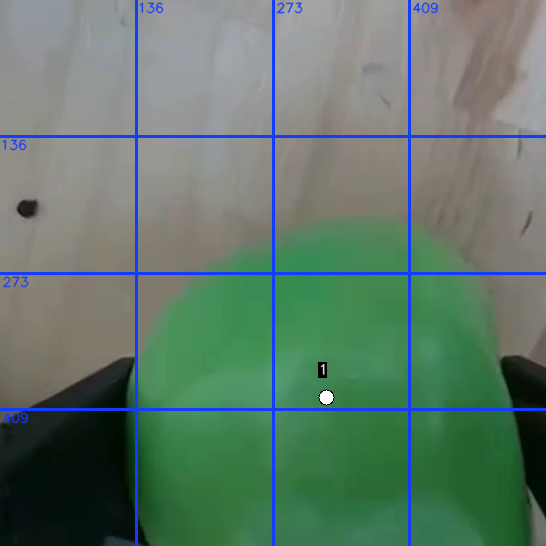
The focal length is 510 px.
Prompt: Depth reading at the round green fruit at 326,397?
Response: Roughly 0.068 m.

